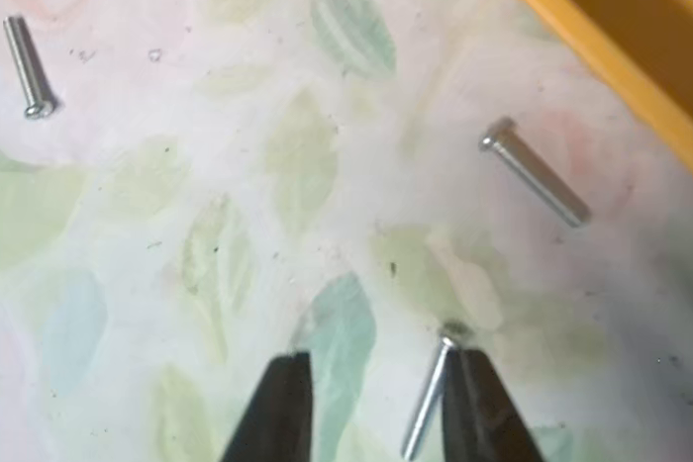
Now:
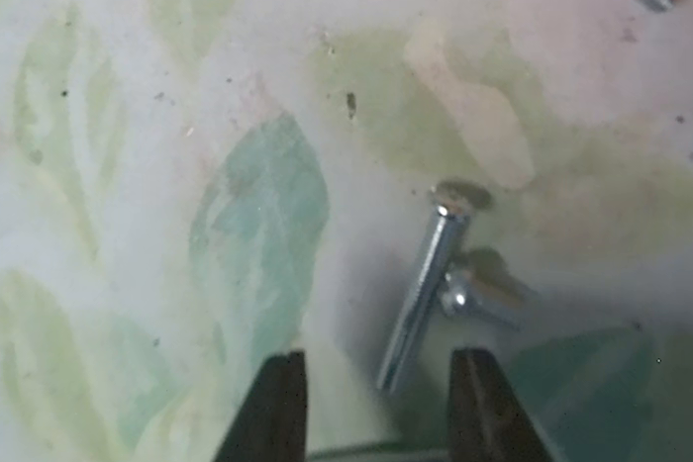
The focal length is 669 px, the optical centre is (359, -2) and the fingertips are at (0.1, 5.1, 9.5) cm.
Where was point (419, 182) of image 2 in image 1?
[432, 322]
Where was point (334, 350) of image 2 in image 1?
[375, 432]
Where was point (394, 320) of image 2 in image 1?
[415, 413]
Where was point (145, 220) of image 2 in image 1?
[259, 336]
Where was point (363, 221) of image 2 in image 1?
[396, 346]
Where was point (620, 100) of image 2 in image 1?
[553, 278]
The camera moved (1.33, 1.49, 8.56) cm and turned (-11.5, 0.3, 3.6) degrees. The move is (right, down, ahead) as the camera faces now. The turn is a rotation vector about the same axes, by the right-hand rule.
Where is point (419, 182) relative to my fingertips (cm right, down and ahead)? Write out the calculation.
Same point in image 1: (432, 322)
Lens distortion: small
Corrected for the turn = (432, 322) rotated by (11.5, -0.3, -3.6) degrees = (438, 164)
Shift in x = 438 - 419 = 19 px
Pixels from centre = 438 - 359 = 79 px
Depth = (focal length * move right - pixels from centre * move ahead) / shift = (669 * 1.33 - 79 * 8.56) / 19 = (889.77 - 676.24) / 19 = 213.53 / 19 = 11.2 cm
Right of the camera ~ 1.0 cm
Down from the camera ~ 2.9 cm
Offset = (right, down, depth) - fingertips = (1.0, 2.9, 11.2) - (0.1, 5.1, 9.5) = (0.9, -2.2, 1.7) cm
Between the fingers? no
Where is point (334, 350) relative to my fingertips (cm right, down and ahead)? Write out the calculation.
Same point in image 1: (375, 432)
Lens distortion: small, but non-square pixels can throw off triangulation
Depth ~ 11.4 cm
Right of the camera ~ -0.4 cm
Down from the camera ~ 5.6 cm
Offset = (right, down, depth) - fingertips = (-0.4, 5.6, 11.4) - (0.1, 5.1, 9.5) = (-0.5, 0.5, 1.9) cm
Between the fingers? maybe
